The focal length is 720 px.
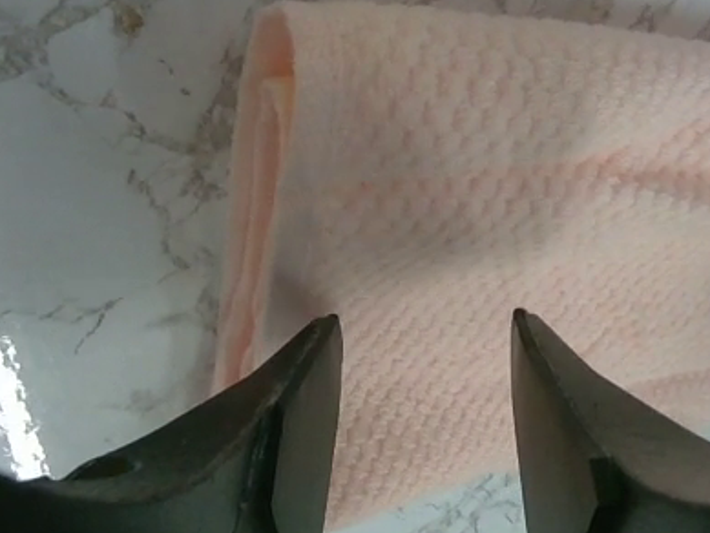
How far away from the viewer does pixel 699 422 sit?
0.803ft

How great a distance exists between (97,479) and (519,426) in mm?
92

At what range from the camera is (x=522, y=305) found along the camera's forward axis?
0.555 feet

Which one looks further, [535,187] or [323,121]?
[535,187]

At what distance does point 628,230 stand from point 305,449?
0.10m

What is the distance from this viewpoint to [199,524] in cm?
6.5

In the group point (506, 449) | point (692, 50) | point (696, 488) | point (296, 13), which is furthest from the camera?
point (506, 449)

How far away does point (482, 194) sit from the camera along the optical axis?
0.484ft

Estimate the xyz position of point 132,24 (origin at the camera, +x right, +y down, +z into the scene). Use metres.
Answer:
(-0.037, -0.040, 0.122)

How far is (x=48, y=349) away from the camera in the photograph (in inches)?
6.13

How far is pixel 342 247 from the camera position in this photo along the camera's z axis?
0.15 metres

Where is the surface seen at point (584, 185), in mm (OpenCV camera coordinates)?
(50, -18, 152)

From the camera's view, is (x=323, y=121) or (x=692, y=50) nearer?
(x=323, y=121)

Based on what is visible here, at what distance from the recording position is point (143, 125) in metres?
0.13

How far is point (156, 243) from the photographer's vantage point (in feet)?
0.49

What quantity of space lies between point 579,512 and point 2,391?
4.92 inches

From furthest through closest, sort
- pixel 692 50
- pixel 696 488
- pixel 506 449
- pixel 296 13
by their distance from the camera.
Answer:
pixel 506 449, pixel 692 50, pixel 296 13, pixel 696 488

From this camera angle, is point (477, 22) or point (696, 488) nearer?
point (696, 488)

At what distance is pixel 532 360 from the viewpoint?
4.75 inches

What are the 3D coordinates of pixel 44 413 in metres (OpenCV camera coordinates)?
(-0.068, 0.032, 0.166)

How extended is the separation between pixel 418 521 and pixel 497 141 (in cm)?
16.1

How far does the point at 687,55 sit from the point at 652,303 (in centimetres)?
7.2

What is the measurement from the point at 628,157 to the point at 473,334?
0.05m
